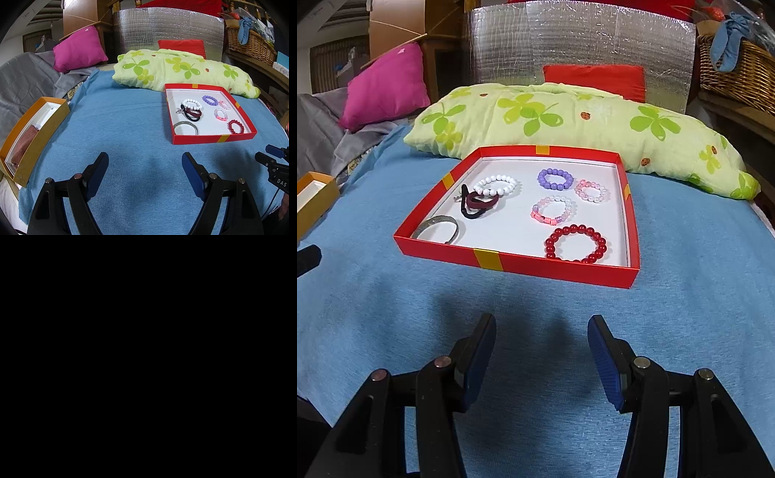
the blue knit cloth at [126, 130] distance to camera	27.9 cm
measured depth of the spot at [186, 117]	29.6 cm
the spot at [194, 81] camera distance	40.0 cm
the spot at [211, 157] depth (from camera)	19.8 cm
